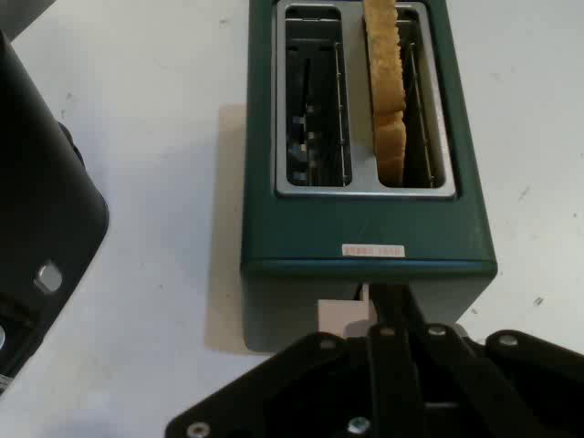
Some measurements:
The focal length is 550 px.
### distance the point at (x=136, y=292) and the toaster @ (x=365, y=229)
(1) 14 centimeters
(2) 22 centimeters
2

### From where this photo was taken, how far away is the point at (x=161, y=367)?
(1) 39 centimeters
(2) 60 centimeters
1

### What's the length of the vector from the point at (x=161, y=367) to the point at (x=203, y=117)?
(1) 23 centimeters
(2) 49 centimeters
1

